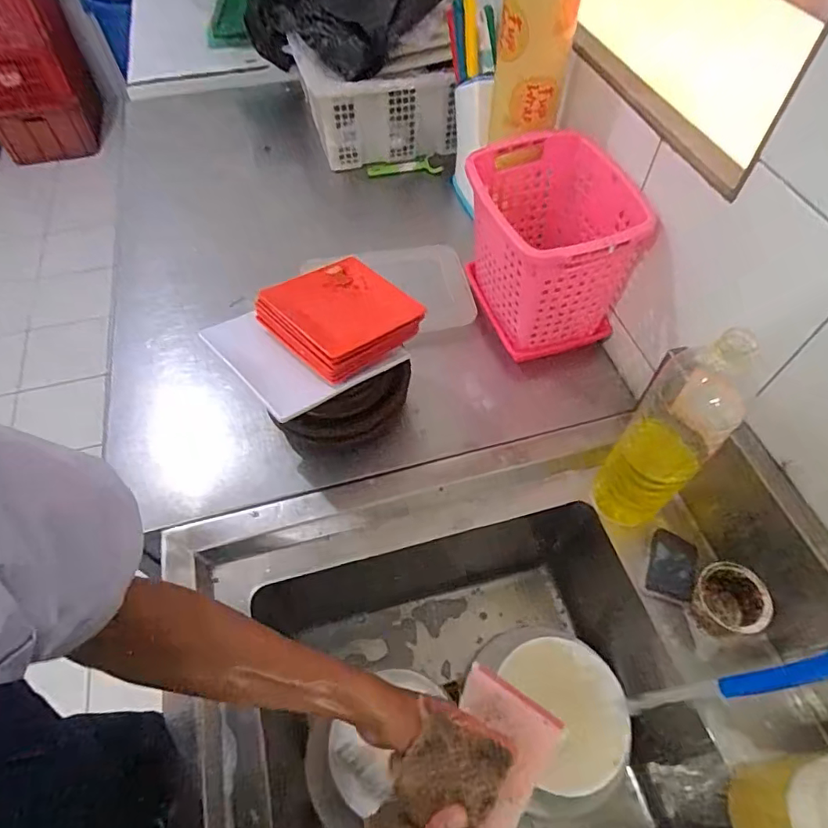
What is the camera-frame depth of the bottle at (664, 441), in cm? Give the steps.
Opposite edges: (743, 330), (616, 526)
Actual size across the line of sight ≈ 25.2 cm
Size in pixels = sqrt((743 - 616)^2 + (526 - 330)^2) = 234 px
Focal length ≈ 520 px
Depth = focal length * actual size / size in pixels = 520 * 25.2 / 234 = 56.0 cm
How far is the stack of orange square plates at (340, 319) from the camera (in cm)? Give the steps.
Opposite edges: (255, 303), (424, 316)
Actual size across the line of sight ≈ 21.0 cm
Size in pixels = sqrt((424 - 255)^2 + (316 - 303)^2) = 169 px
Depth = focal length * actual size / size in pixels = 520 * 21.0 / 169 = 64.6 cm
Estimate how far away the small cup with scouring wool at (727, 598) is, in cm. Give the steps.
Opposite edges: (689, 604), (774, 604)
Actual size across the line of sight ≈ 9.7 cm
Size in pixels = 774 - 689 = 85 px
Depth = focal length * actual size / size in pixels = 520 * 9.7 / 85 = 59.3 cm
